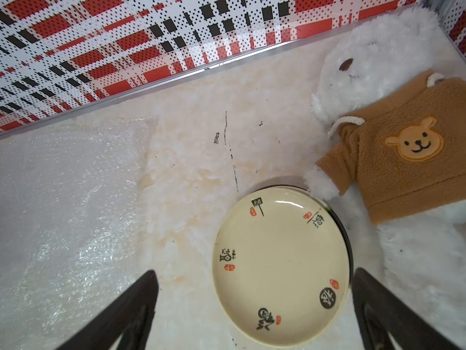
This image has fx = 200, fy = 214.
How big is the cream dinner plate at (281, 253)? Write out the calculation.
Real size ≈ 15.7 cm
Opposite edges: (236, 325), (325, 208)
Size in pixels = √((325 − 236)² + (325 − 208)²) = 147 px
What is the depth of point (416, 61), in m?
0.19
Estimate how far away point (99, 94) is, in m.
0.49
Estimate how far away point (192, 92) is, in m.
0.40
